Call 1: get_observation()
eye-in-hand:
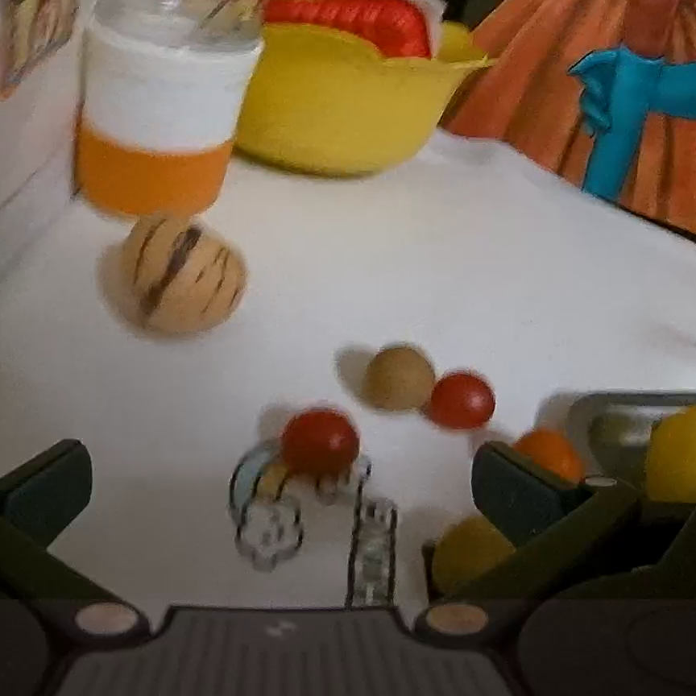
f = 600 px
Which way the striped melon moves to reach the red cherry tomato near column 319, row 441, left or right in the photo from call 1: right.
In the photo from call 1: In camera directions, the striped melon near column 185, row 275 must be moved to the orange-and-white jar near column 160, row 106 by 1 inch to the left, 3 inches up and 2 inches forward.
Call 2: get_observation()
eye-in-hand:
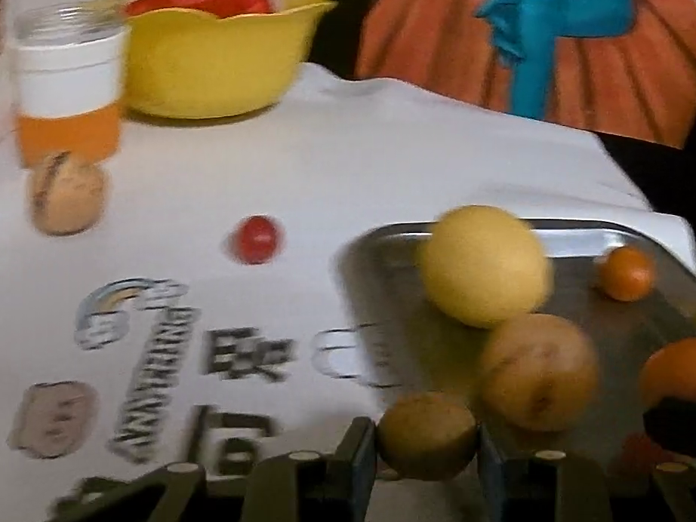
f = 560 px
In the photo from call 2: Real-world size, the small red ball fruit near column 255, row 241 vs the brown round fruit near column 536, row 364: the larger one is the brown round fruit.
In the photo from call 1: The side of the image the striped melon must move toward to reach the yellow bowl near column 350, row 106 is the right.
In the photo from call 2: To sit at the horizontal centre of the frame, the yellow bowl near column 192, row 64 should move right.
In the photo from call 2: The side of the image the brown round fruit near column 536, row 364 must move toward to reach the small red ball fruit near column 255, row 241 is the left.
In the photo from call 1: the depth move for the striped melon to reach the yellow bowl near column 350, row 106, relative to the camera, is farther
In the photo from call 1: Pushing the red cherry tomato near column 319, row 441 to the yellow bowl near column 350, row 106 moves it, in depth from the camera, farther
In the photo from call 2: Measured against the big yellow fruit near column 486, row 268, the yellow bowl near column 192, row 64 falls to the left in the image.
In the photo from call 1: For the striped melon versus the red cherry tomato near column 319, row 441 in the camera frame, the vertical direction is up.
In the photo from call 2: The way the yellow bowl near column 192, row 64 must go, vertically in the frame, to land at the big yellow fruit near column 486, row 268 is down.
